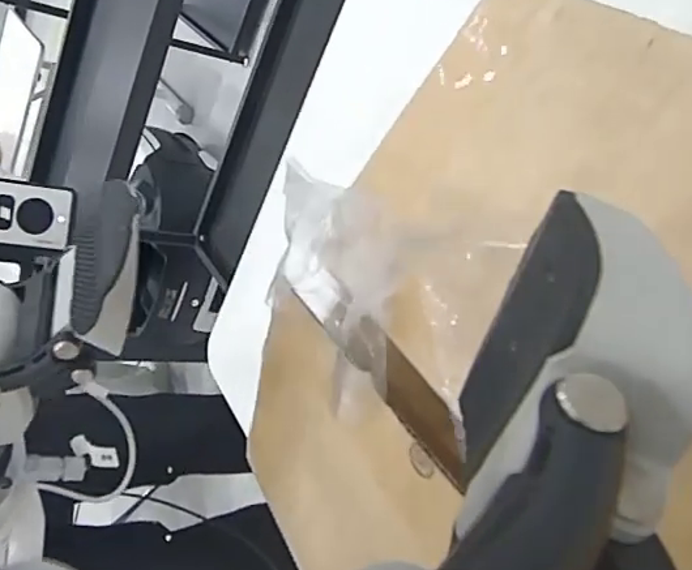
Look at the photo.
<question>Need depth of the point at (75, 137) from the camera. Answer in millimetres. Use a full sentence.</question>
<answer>The distance from the camera to the point at (75, 137) is 802 mm.</answer>
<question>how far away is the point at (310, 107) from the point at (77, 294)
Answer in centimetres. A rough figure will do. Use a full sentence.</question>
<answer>A string stretched from the point at (77, 294) to the point at (310, 107) would measure 41 cm.</answer>
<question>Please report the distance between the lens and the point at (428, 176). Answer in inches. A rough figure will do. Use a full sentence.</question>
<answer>Seen from the camera, the point at (428, 176) lies at a depth of 9 in.</answer>
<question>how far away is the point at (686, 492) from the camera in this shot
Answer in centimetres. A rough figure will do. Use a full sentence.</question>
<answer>Measured from the camera, the point at (686, 492) is 16 cm away.</answer>
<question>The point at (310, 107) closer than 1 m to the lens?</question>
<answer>Yes.</answer>
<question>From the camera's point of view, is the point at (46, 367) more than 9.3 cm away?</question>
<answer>Yes.</answer>
